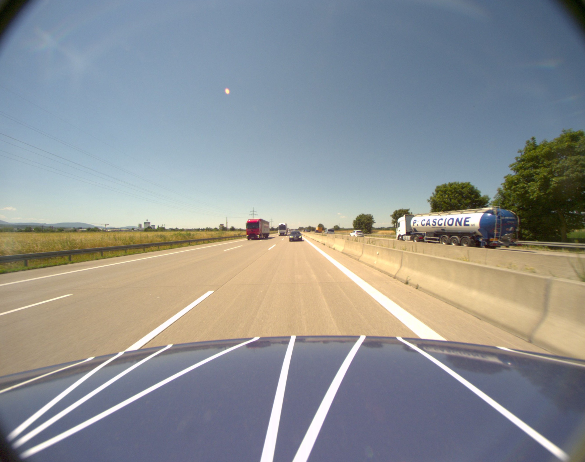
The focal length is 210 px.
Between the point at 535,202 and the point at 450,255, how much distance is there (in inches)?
991

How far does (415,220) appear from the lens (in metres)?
27.1

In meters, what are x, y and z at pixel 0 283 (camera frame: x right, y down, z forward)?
(-10.94, 1.88, 7.65)

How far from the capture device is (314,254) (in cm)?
1369

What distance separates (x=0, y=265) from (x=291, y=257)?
1352cm

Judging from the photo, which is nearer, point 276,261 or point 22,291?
point 22,291

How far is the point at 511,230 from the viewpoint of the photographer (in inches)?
596

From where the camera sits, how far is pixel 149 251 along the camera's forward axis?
18375mm

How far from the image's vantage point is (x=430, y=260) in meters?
8.13

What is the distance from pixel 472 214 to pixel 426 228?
6.22m

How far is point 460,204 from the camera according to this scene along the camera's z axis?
3118 cm

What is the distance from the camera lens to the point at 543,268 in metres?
4.44

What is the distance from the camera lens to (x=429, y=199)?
35.5m

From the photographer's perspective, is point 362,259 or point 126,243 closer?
point 362,259

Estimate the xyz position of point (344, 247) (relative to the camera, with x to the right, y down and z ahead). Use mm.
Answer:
(3273, 894, 13312)

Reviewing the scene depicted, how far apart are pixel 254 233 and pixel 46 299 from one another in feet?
106

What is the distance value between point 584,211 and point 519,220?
11.9m

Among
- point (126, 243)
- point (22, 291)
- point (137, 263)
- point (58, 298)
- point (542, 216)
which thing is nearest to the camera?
point (58, 298)

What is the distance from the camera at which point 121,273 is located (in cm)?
895

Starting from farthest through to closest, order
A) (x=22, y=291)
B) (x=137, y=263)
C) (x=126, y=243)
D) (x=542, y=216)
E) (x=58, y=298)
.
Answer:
(x=126, y=243) > (x=542, y=216) > (x=137, y=263) > (x=22, y=291) > (x=58, y=298)

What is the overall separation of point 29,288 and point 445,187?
43.4 m

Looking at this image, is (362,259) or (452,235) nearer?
(362,259)

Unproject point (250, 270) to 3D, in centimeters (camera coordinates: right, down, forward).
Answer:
(-183, 158, 880)
